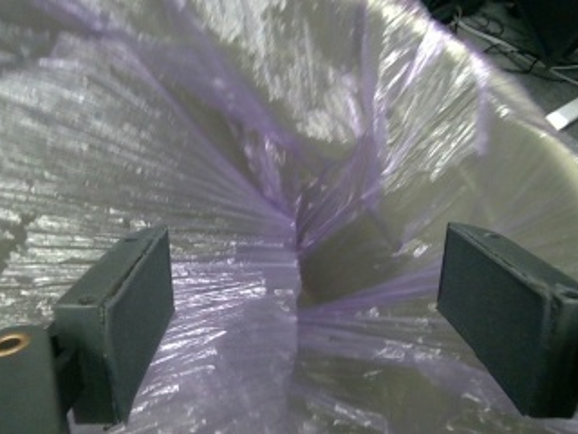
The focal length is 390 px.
| point <560, 367> range from camera (millimeters) | 64 |
| depth reading for point <506, 217> (millimeters) | 118 |
| deeper of point <385, 216> and point <517, 38> | point <517, 38> |
| closer to viewer point <448, 69> vs point <513, 28> | point <448, 69> |
